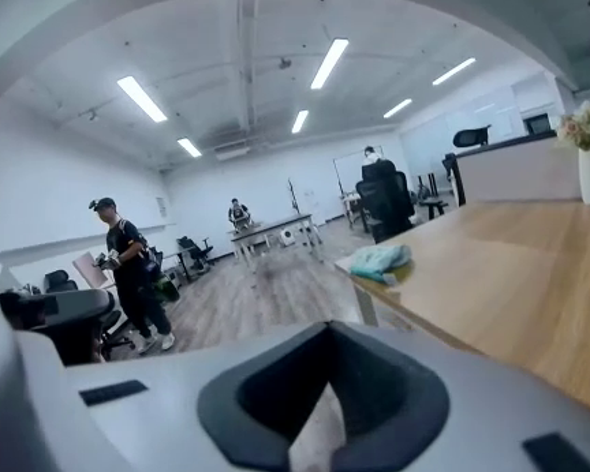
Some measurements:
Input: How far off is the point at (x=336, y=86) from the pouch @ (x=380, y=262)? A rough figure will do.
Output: 5.4 m
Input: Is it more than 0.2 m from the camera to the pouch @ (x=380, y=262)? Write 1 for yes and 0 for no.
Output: 1
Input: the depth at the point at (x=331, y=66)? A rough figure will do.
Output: 2.4 m
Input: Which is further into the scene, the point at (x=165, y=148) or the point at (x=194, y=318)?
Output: the point at (x=165, y=148)
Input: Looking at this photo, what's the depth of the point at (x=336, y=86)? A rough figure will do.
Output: 4.2 m
